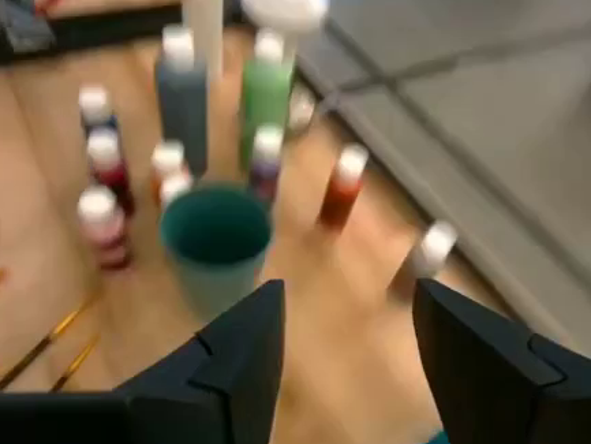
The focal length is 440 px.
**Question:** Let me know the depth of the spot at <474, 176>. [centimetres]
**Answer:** 184.0

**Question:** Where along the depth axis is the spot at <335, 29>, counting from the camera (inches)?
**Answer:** 92.8

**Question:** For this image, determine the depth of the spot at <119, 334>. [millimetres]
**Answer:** 402

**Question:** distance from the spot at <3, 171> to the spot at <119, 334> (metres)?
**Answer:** 0.238

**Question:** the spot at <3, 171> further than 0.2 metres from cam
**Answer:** Yes

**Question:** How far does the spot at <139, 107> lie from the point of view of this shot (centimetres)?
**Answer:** 58.0

